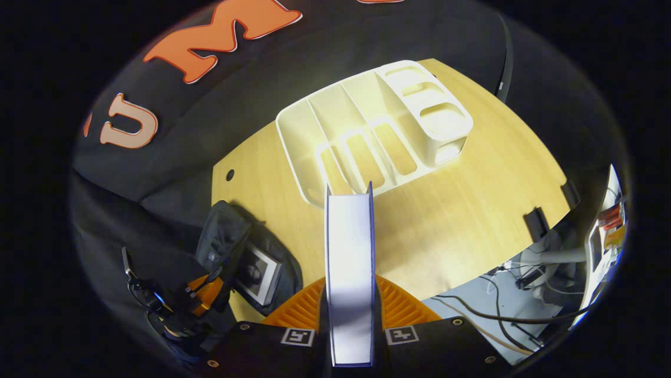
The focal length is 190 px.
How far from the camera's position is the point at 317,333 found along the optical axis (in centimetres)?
6.2

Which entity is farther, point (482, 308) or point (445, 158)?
point (482, 308)

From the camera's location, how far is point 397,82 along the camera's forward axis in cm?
29.8

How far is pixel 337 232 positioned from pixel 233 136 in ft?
2.32

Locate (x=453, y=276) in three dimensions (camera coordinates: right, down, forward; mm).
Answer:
(240, 197, 289)

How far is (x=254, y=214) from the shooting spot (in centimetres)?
55.0

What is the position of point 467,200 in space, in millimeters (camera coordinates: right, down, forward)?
(278, 23, 327)

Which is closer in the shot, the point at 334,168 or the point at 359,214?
the point at 359,214

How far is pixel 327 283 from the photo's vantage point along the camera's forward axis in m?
0.12

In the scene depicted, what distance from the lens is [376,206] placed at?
40.7 centimetres

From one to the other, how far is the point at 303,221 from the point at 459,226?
371 millimetres

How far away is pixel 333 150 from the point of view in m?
0.50

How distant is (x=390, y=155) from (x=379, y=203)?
13.4cm

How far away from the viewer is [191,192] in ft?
2.52

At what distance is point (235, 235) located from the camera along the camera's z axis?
0.48 m

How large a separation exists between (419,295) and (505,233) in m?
0.24

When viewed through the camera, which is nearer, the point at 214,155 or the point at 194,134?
the point at 194,134

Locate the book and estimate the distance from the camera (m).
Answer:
(348, 263), 0.119 m
